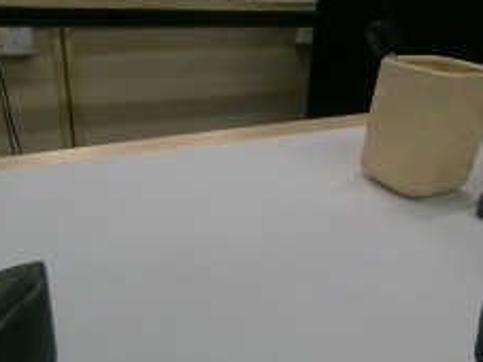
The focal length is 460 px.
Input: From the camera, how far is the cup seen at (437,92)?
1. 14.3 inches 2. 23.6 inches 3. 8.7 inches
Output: 1. 14.3 inches
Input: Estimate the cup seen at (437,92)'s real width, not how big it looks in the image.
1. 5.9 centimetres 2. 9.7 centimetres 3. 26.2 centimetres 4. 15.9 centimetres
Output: 2. 9.7 centimetres
